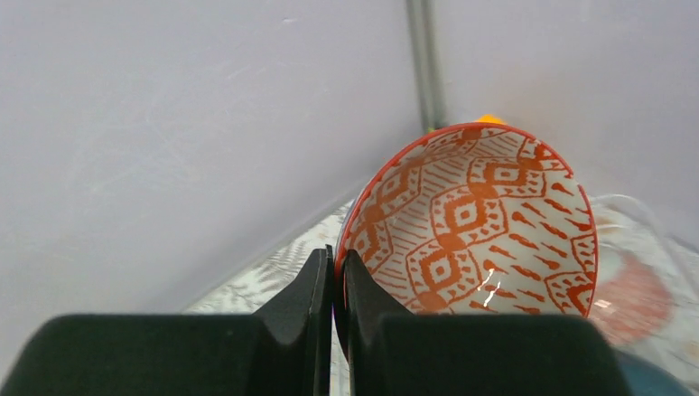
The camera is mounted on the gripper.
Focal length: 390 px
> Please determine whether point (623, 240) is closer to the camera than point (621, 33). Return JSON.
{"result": false}
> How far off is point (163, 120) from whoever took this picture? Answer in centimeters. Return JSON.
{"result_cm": 44.7}
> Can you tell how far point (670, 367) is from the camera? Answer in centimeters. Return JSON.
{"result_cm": 37.6}
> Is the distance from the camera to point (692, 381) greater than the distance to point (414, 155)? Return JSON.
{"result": true}
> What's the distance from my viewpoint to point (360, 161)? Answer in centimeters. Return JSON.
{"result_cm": 67.4}
